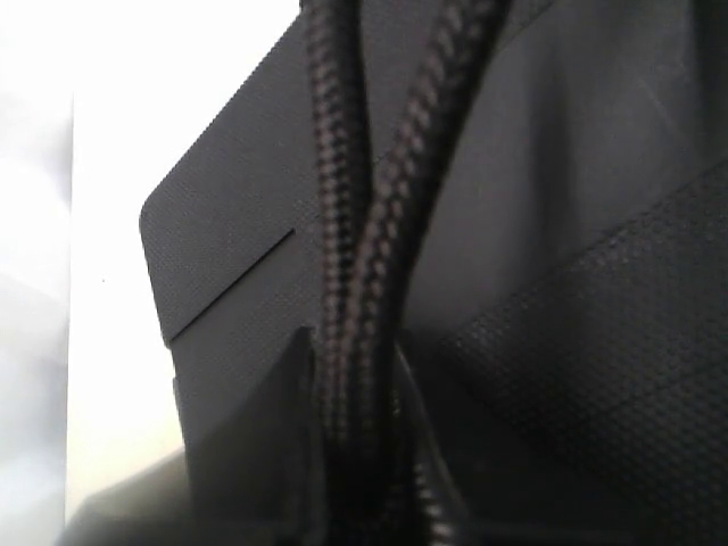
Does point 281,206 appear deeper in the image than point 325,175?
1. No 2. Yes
2.
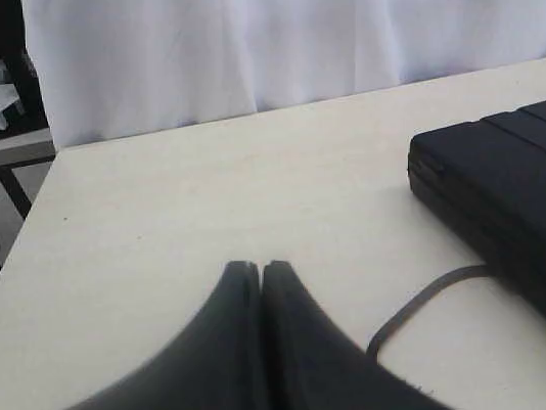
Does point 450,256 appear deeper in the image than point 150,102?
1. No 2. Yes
1.
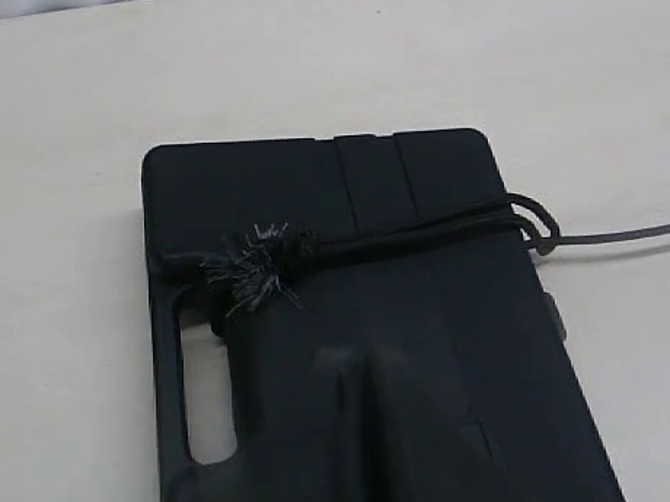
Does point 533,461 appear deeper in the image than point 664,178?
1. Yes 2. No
2.
